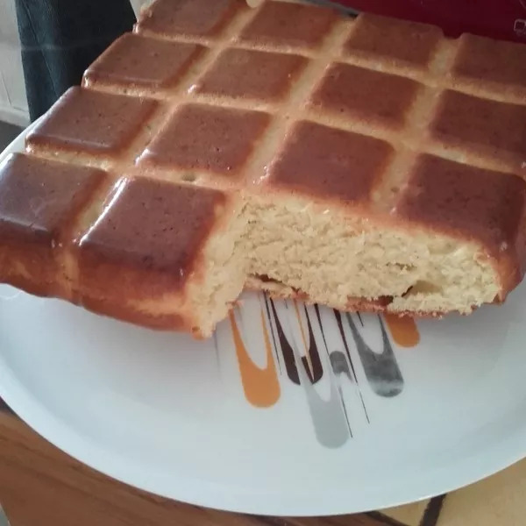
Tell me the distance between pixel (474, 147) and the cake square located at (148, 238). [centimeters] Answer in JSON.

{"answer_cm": 13.0}

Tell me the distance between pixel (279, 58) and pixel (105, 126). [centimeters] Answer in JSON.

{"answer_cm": 8.2}

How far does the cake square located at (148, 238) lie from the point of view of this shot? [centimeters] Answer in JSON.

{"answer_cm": 38.4}

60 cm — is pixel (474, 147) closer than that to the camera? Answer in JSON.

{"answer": true}

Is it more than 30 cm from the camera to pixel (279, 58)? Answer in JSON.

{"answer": true}

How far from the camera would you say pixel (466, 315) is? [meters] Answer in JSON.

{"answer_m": 0.407}

